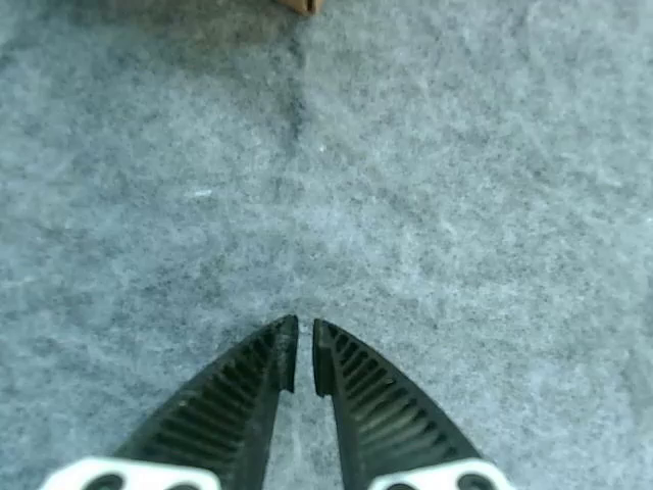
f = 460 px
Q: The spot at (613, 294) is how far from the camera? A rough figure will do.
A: 143mm
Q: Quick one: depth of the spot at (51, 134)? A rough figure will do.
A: 133mm
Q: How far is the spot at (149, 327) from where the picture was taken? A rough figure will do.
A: 128mm
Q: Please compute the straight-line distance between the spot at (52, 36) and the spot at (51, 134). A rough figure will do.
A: 31mm
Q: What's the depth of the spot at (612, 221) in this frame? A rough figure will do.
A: 146mm
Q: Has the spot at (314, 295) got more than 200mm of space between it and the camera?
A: no
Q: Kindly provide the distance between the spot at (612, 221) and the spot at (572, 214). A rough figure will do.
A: 13mm
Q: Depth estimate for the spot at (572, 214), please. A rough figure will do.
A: 145mm
